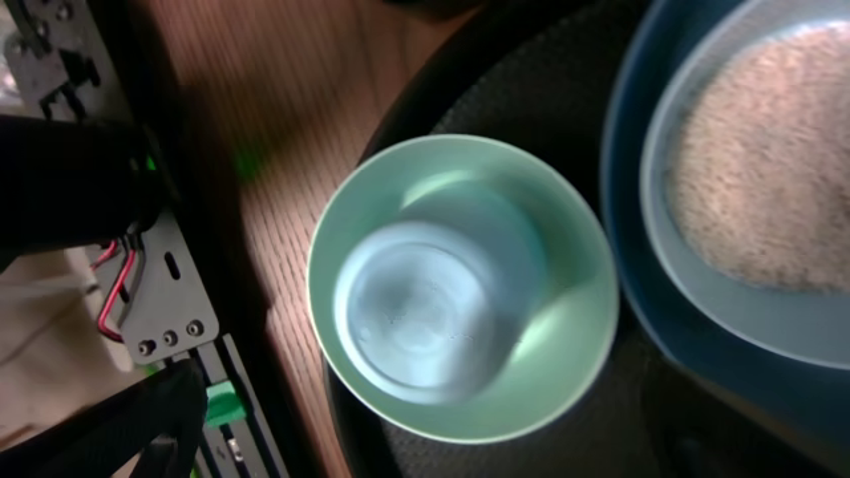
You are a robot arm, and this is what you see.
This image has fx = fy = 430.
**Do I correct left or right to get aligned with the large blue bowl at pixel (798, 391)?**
Right, I think.

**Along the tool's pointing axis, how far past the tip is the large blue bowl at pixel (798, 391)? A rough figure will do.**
5 centimetres from the fingertips.

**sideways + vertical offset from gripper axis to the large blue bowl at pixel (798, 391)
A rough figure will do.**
You'd move 14 centimetres to the right and 5 centimetres down.

